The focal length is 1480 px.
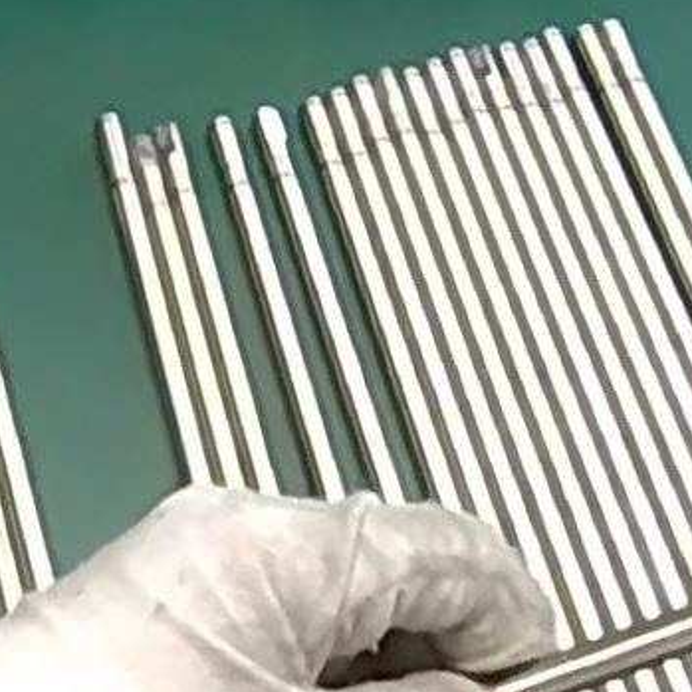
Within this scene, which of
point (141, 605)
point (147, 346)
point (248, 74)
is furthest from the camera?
point (248, 74)

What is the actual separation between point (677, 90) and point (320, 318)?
5.52 inches

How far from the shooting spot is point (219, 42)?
0.449 metres

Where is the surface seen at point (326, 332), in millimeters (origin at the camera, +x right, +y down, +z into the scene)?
(-5, -4, 411)

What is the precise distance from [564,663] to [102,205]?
0.210 meters

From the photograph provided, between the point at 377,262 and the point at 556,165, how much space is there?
0.065 m

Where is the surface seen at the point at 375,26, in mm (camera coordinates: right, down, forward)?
(9, -99, 455)

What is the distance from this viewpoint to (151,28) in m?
0.449

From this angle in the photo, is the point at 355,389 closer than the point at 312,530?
No

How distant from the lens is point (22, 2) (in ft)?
1.472

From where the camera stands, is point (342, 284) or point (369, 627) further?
point (342, 284)

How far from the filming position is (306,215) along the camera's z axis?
42.5 centimetres

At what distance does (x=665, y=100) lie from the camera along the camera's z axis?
45.8cm

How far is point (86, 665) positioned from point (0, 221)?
206mm

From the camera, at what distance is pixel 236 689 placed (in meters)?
0.235

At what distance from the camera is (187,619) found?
237 millimetres

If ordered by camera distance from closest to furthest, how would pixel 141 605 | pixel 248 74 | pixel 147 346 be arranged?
pixel 141 605
pixel 147 346
pixel 248 74

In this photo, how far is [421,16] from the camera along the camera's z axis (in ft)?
1.507

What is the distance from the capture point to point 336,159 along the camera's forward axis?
433 mm

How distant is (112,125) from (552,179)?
0.131m

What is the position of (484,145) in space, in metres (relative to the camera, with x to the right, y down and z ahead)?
(0.041, -0.060, 0.439)

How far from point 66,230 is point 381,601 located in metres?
0.201
